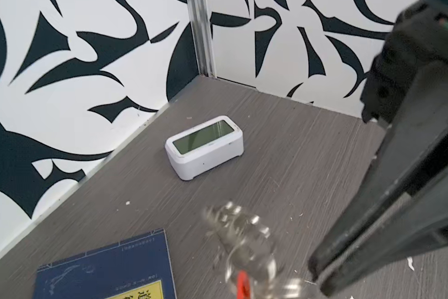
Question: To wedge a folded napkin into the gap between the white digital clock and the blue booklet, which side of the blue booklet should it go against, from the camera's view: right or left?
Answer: right

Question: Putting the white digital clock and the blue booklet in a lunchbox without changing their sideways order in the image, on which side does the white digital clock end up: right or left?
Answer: right

